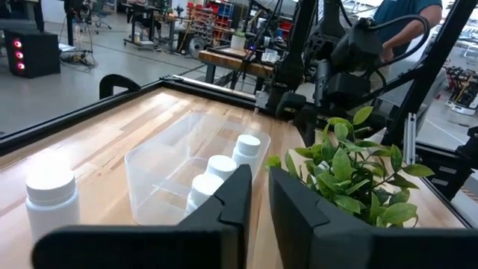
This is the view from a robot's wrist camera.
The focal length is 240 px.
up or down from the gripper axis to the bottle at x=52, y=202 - down
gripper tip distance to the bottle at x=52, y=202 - 211mm
